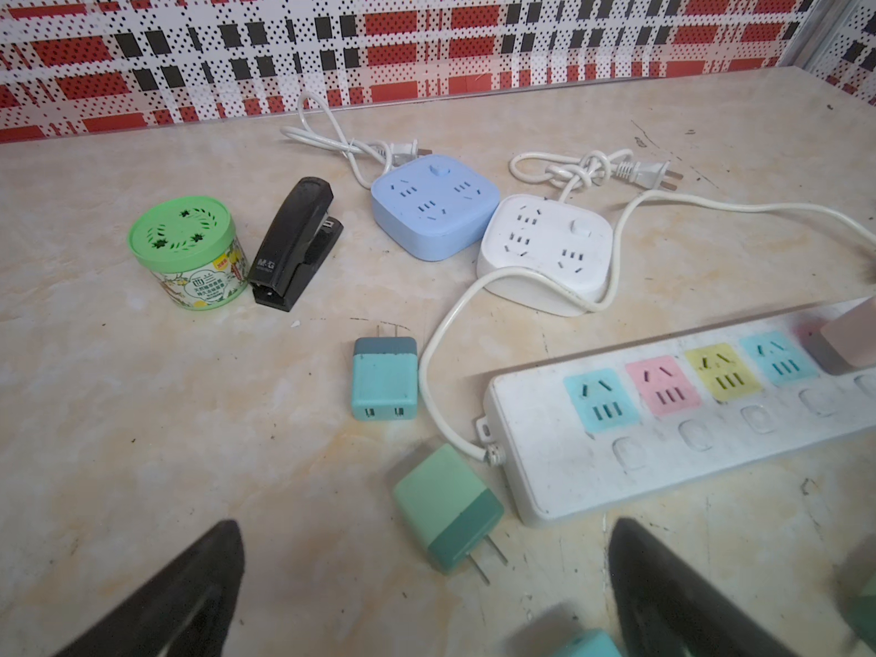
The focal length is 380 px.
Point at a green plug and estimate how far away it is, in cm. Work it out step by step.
Position in the image: (446, 507)
Opposite edges: (425, 549), (491, 491)
Span in pixels = sqrt((491 - 425)^2 + (549 - 491)^2) = 88 px
Real span: about 4.2 cm
Depth = focal length * real span / span in pixels = 380 * 4.2 / 88 = 18.1 cm
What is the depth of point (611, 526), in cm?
21.0
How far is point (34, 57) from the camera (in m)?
0.409
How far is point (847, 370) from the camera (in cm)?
22.9
